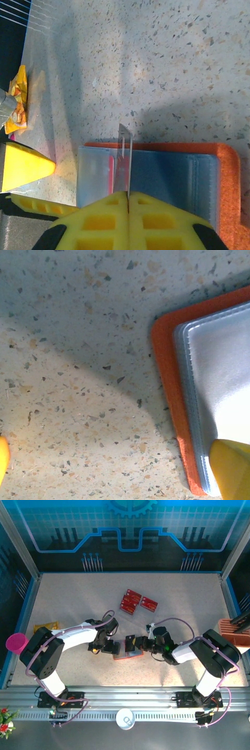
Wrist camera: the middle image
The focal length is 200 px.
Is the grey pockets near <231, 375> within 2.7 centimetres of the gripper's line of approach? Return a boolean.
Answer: False
